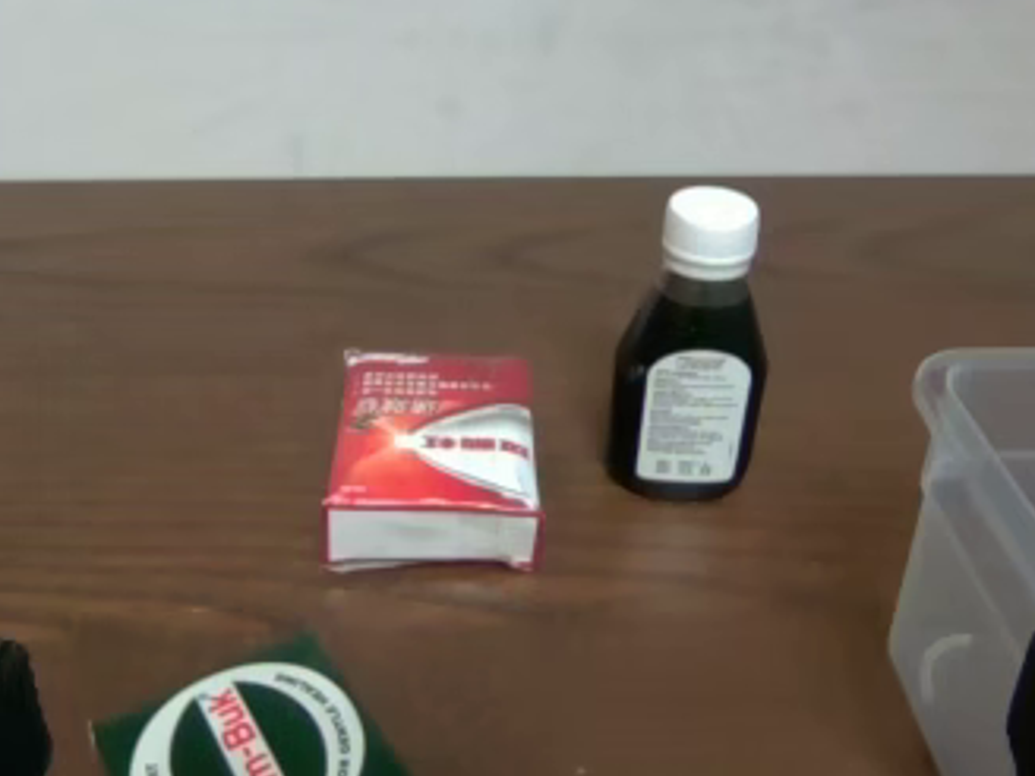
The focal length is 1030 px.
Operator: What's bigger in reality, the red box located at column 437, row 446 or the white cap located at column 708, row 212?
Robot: The red box.
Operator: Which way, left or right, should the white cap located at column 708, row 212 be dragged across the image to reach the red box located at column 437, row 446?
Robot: Left.
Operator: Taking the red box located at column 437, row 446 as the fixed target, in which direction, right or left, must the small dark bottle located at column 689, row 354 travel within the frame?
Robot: Left.
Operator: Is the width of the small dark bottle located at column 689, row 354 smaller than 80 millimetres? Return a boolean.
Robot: True
